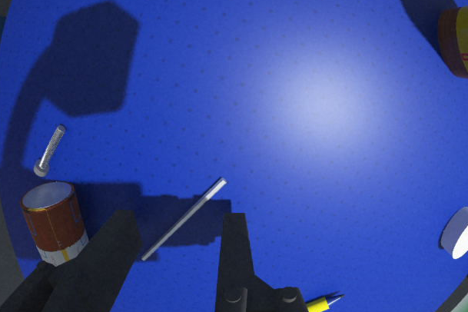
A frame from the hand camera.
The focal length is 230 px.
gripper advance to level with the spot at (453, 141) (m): 0.017
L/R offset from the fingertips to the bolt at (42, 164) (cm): 7.9 left
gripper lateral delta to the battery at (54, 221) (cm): 5.9 left
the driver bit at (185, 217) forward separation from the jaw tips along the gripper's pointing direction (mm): 9
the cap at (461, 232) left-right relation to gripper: right
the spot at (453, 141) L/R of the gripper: right
